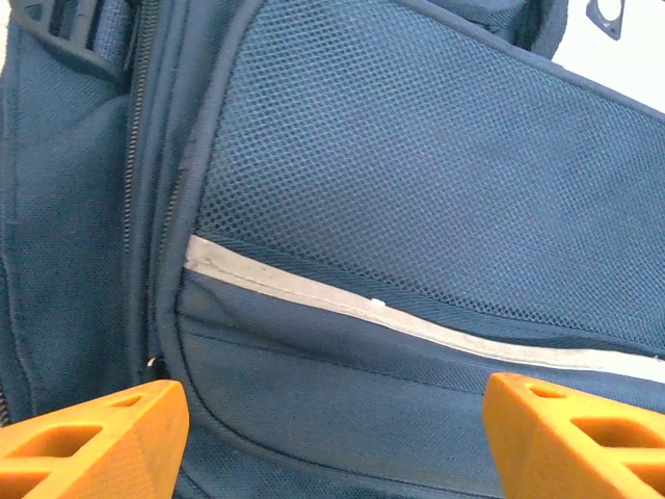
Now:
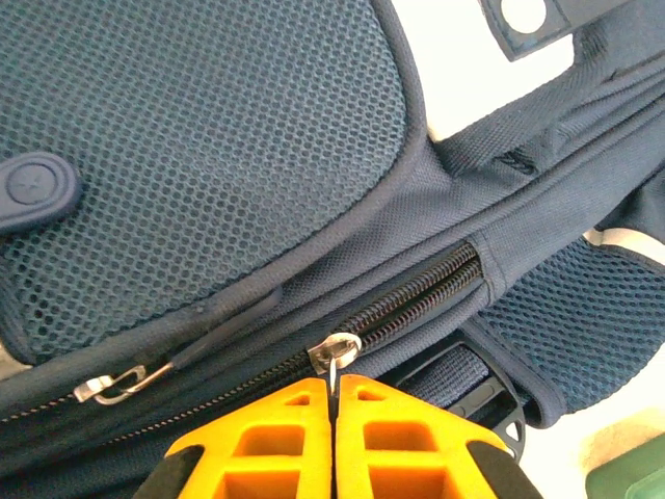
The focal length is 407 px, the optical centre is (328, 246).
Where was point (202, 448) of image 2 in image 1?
on the gripper
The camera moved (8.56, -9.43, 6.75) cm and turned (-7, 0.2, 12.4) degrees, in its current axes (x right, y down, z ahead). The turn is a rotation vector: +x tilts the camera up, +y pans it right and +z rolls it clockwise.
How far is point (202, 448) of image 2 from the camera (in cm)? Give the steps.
Match in image 1: it moves with the camera, so can't triangulate
Depth by eye ≈ 6.3 cm
